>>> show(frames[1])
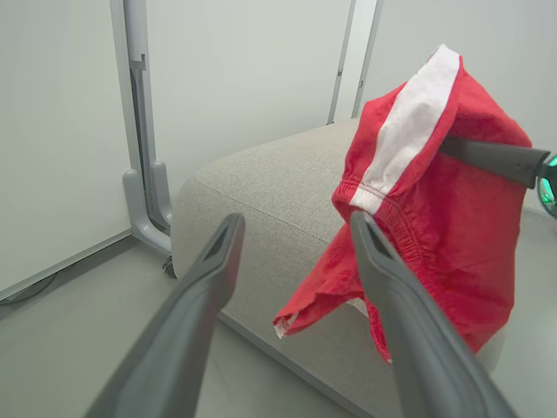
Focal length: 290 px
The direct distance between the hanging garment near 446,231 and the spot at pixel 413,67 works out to 126.8 cm.
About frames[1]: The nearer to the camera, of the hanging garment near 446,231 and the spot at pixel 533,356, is the hanging garment near 446,231.
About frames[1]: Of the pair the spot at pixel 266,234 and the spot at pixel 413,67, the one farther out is the spot at pixel 413,67.
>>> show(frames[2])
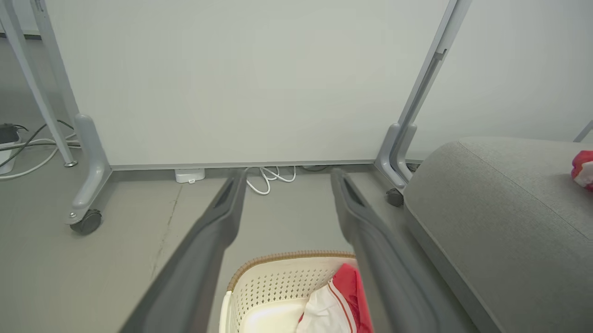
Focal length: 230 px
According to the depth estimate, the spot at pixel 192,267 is 6.2 cm from the camera.
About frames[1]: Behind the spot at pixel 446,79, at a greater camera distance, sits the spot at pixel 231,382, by 37.1 cm.
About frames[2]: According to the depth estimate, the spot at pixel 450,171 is 52.4 cm from the camera.
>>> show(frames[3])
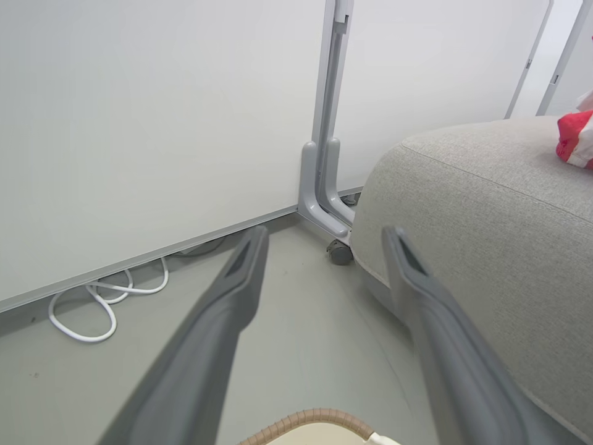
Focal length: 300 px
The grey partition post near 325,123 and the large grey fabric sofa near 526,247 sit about 51.5 cm from each other.
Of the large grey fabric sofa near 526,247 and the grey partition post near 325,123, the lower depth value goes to the large grey fabric sofa.
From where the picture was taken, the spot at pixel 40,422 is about 42.0 cm away.
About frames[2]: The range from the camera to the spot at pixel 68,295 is 43.8 cm.
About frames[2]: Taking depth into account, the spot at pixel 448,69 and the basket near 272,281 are 82.6 cm apart.
